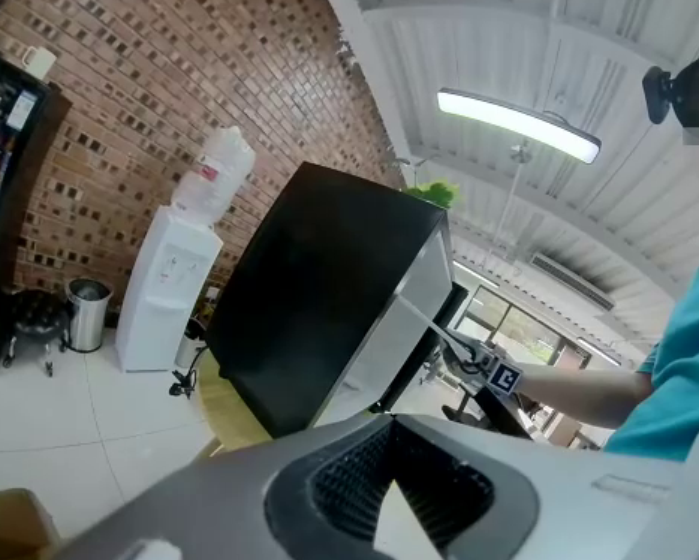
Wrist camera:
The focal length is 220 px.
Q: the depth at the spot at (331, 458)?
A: 0.063 metres or so.
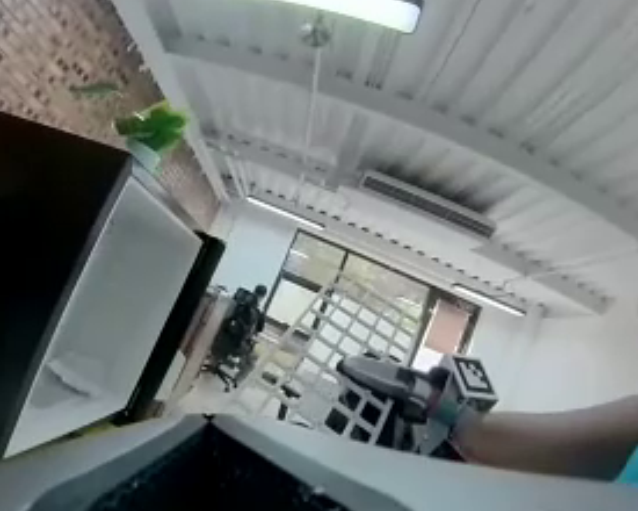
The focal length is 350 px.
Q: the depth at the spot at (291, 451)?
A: 0.085 metres or so.
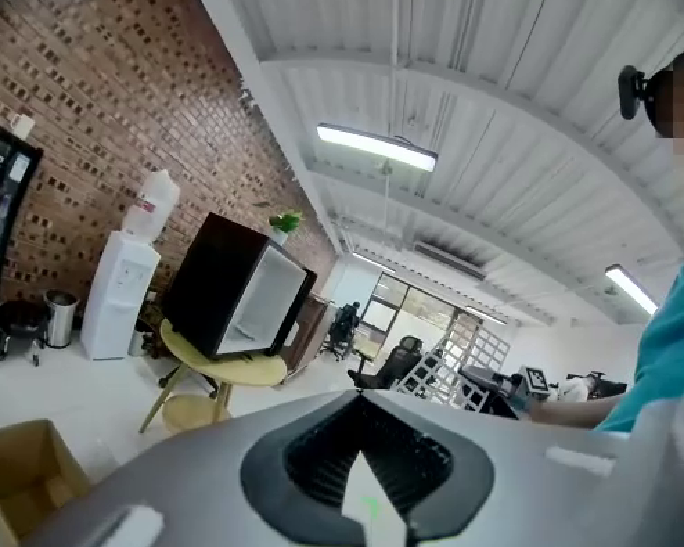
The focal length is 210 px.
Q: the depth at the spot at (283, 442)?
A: 0.057 metres or so.
